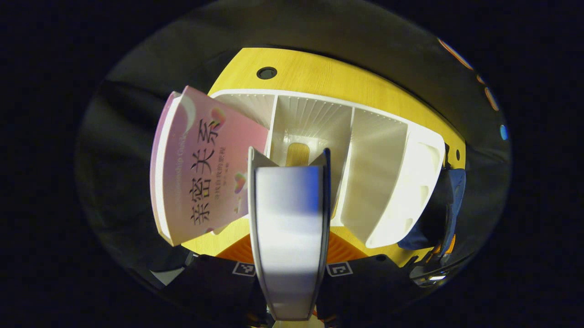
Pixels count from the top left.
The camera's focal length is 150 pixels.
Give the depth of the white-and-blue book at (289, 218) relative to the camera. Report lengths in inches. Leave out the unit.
2.5
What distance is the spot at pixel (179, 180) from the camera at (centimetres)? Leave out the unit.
9.1
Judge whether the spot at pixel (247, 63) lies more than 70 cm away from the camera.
No
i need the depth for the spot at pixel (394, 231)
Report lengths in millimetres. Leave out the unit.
193
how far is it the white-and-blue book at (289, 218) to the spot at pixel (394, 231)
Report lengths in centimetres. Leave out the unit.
25.2
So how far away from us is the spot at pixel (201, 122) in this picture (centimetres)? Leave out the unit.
10.0
